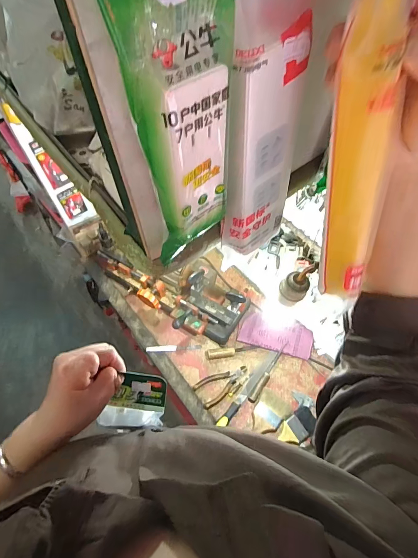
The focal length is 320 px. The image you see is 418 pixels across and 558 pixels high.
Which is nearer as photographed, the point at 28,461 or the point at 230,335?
the point at 28,461

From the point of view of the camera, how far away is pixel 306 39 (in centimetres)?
19.0

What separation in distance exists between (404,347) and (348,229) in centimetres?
14.9

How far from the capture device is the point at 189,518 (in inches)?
8.11

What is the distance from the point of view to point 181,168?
187 millimetres

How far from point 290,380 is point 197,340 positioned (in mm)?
284

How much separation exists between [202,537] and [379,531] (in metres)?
0.112

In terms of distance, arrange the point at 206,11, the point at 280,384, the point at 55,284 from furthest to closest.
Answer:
the point at 55,284, the point at 280,384, the point at 206,11

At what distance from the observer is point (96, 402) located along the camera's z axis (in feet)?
1.065

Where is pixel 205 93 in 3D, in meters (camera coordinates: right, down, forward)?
(-0.002, -0.096, 0.164)

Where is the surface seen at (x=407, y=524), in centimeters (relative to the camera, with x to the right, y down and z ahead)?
(12.5, 15.4, 19.9)

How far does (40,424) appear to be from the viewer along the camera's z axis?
31.8 centimetres

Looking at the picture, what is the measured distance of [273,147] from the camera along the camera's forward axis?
0.774 feet

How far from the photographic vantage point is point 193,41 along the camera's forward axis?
14.8 cm

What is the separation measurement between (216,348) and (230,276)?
0.817ft

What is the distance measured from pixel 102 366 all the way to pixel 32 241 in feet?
6.573

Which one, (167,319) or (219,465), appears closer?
(219,465)

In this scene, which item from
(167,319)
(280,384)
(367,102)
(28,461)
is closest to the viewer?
(367,102)

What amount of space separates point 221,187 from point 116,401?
0.880 ft

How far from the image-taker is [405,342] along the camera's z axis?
298 mm

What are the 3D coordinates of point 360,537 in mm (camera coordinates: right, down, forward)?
(96, 164, 200)

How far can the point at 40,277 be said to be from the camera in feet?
6.135
